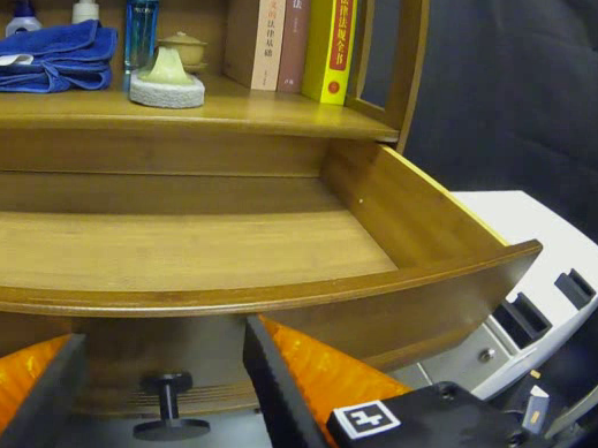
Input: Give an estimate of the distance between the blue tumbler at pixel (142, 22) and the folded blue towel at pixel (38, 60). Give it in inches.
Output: Approximately 9.4 inches.
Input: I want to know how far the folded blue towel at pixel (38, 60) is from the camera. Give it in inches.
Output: Approximately 12.0 inches.
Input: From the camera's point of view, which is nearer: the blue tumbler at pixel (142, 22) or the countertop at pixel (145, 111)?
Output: The countertop.
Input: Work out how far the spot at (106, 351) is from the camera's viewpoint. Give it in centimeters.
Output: Approximately 13.4 centimeters.
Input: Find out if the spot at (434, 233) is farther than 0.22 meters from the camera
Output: Yes.
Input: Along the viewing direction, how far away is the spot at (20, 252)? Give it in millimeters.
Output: Approximately 269 millimeters.
